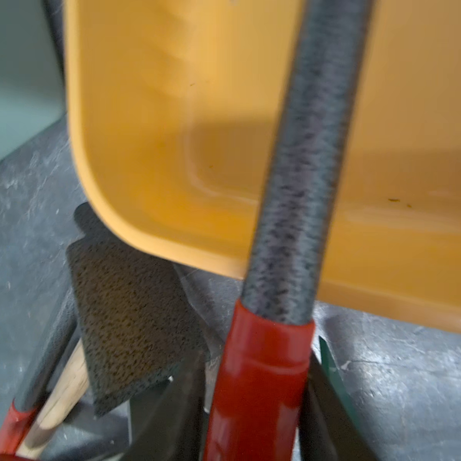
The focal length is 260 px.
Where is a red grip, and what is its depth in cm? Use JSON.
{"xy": [264, 368], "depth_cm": 6.6}
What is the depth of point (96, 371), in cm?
12.1
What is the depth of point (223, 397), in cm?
7.0
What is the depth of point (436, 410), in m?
0.144
